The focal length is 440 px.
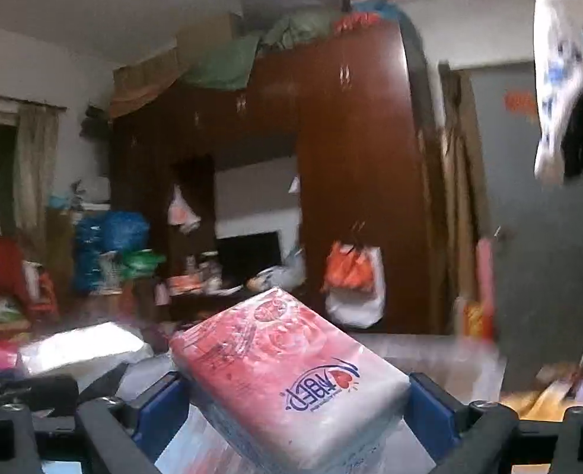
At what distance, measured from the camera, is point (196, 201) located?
355.1cm

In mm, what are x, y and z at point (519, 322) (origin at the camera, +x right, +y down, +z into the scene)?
(1347, 483, 2334)

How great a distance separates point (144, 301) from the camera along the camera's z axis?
313.1 centimetres

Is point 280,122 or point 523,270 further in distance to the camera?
point 280,122

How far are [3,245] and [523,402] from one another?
3.36 meters

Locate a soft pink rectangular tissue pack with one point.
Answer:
(290, 384)

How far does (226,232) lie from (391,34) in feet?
6.71

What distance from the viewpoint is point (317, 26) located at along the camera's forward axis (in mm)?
2679

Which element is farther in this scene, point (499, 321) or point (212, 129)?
point (212, 129)

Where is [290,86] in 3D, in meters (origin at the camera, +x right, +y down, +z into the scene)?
(-0.006, -0.982, 2.780)

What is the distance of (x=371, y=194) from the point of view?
250.5 centimetres

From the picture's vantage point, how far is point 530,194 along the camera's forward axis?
2325mm

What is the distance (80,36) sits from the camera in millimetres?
3575

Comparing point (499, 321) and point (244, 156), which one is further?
point (244, 156)

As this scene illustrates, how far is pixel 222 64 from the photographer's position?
3.04 meters

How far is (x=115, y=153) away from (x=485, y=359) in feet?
12.68

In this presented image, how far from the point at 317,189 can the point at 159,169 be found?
1.43 meters

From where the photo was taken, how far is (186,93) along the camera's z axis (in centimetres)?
324.4
